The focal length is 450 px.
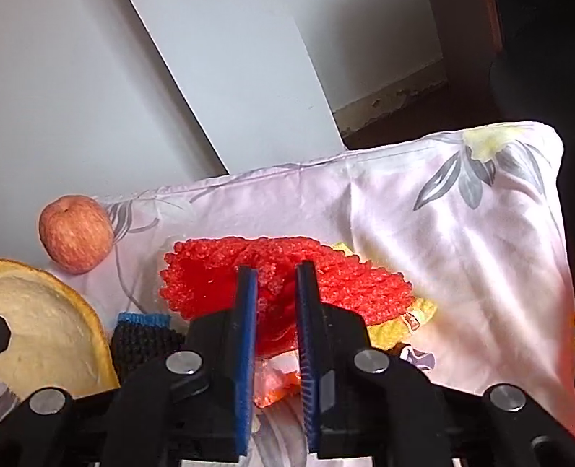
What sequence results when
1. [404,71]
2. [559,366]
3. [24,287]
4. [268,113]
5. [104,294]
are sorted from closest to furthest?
[24,287] → [559,366] → [104,294] → [268,113] → [404,71]

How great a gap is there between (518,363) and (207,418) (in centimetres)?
21.4

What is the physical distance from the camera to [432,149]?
1.171 feet

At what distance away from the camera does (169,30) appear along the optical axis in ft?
2.53

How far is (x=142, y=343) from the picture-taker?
299mm

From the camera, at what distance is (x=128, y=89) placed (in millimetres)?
926

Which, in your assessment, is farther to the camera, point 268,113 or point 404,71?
point 404,71

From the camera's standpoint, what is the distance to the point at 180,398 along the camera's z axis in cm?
7.4

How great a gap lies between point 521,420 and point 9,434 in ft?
0.27

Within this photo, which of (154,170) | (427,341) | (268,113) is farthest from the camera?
(154,170)

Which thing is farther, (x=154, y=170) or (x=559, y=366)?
(x=154, y=170)

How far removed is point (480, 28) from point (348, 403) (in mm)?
780

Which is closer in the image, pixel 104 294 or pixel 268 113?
pixel 104 294

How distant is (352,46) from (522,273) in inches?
41.16

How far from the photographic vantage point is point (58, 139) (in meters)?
0.95

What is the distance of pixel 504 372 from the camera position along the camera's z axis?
0.23 metres

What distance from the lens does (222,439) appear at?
68 millimetres

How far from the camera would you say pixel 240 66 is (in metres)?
0.86

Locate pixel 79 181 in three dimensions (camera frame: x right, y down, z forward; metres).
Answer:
(-0.524, -0.118, 1.033)

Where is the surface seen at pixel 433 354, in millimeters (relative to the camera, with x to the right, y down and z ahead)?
(91, 78, 262)

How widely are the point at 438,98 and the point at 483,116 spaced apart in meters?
0.43

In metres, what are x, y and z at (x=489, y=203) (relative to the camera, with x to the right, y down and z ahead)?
(0.154, -0.018, 0.316)

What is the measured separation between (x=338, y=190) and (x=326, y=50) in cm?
88.3
